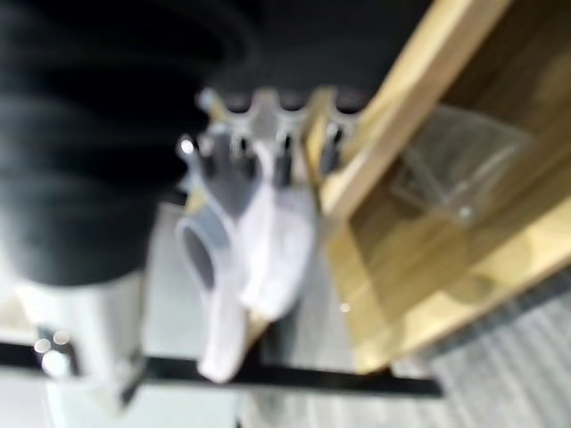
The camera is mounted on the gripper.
1. How much distance separates the camera from point (108, 202)? (Unit: centimetres) Just the number.
7.3
2. Looking at this photo, what's the depth of point (441, 33)? (Unit: centimetres) Just the number.
12.7
3. From the camera, how far is point (306, 156)? (Unit: centimetres) Just the number.
20.9
4. Pick the farther one: point (126, 144) or point (270, 203).
point (270, 203)
5. I'd like the distance from the camera to point (53, 148). (Unit: centimetres) Just the number.
6.2
